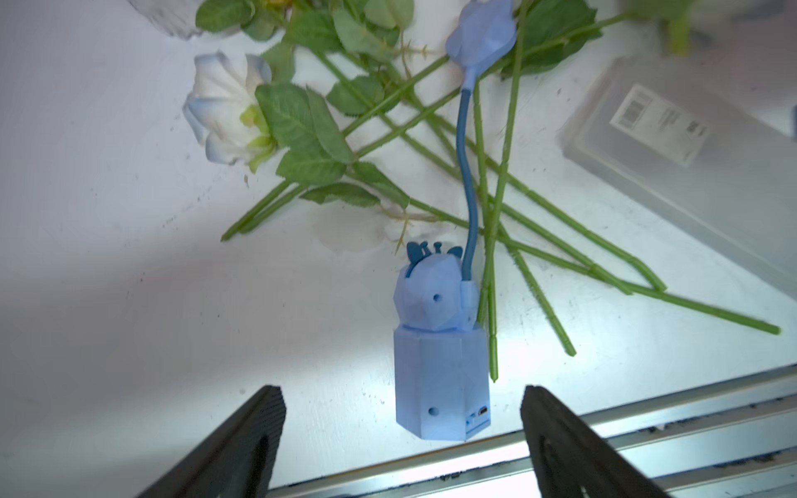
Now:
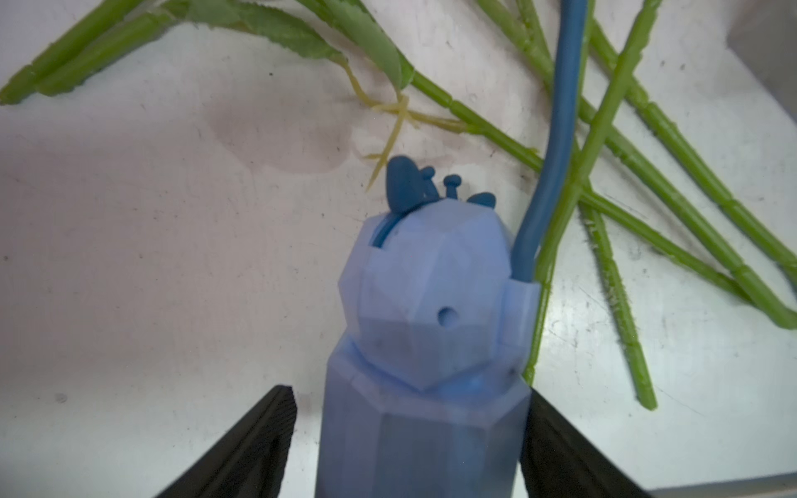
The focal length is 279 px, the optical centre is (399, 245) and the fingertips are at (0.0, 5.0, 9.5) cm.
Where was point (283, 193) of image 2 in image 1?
[354, 262]
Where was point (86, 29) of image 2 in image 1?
[261, 204]
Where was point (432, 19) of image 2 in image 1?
[417, 170]
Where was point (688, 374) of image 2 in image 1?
[593, 333]
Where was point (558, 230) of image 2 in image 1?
[491, 258]
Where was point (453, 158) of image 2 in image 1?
[436, 232]
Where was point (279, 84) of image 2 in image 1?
[347, 212]
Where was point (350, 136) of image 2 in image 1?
[383, 229]
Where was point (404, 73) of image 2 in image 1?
[405, 201]
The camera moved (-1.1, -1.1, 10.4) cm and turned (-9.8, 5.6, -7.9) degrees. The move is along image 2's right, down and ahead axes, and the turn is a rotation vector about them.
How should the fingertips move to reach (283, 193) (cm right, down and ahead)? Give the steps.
In image 1: (354, 262)
Lens distortion: small
With the camera's turn undone = (354, 262) rotated by (9.8, -5.6, 7.9) degrees = (326, 206)
Disparity in x = 326 - 283 = 43 px
Pixels from centre = 326 - 399 = -73 px
Depth = (focal length * move right - pixels from centre * move ahead) / disparity = (279 * (-1.1) - (-73) * 10.4) / 43 = (-306.9 - (-759.2)) / 43 = 452.3 / 43 = 10.5 cm
Right of the camera ≈ -4.4 cm
Down from the camera ≈ -1.8 cm
From the fingertips = (right, down, depth) - fingertips = (-4.4, -1.8, 10.5) - (0.0, 5.0, 9.5) = (-4.4, -6.8, 1.0) cm
Would closing now pinch that exact spot? no
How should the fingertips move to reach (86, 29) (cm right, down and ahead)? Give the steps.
In image 1: (261, 204)
Lens distortion: small
With the camera's turn undone = (261, 204) rotated by (9.8, -5.6, 7.9) degrees = (229, 127)
Disparity in x = 229 - 86 = 143 px
Pixels from centre = 229 - 399 = -170 px
Depth = (focal length * move right - pixels from centre * move ahead) / disparity = (279 * (-1.1) - (-170) * 10.4) / 143 = (-306.9 - (-1768)) / 143 = 1461.1 / 143 = 10.2 cm
Right of the camera ≈ -11.5 cm
Down from the camera ≈ -7.4 cm
From the fingertips = (right, down, depth) - fingertips = (-11.5, -7.4, 10.2) - (0.0, 5.0, 9.5) = (-11.5, -12.4, 0.7) cm
Would closing now pinch that exact spot? no
